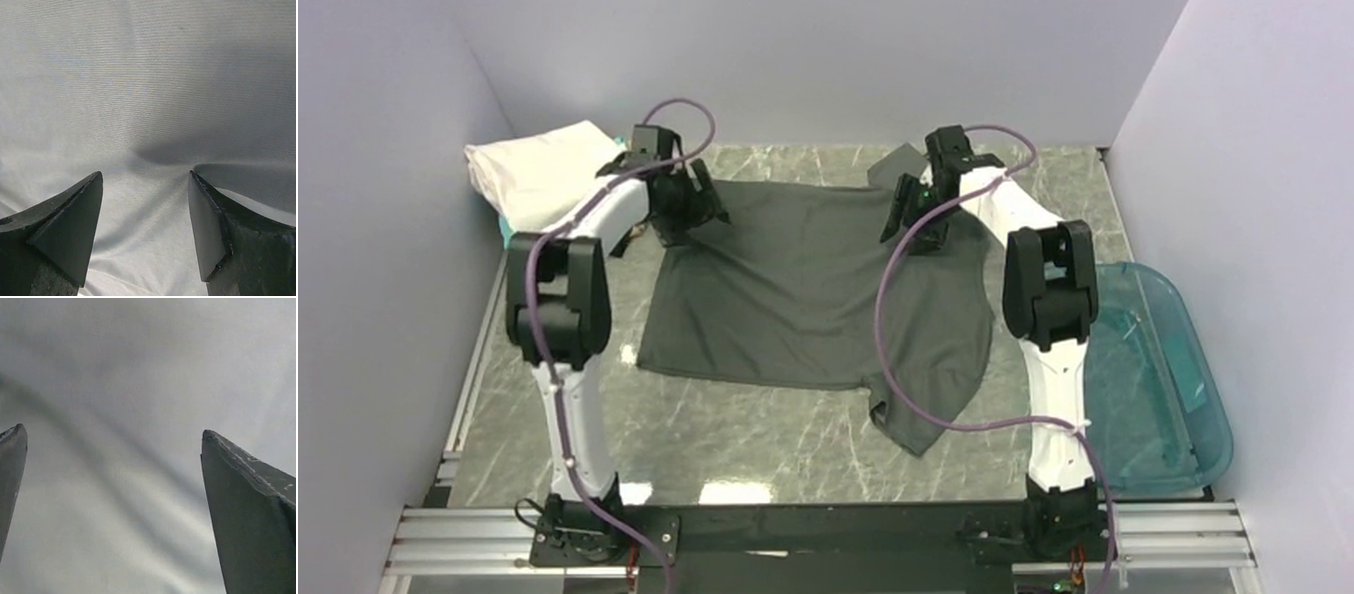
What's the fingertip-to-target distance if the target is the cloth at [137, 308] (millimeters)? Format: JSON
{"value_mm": 71}
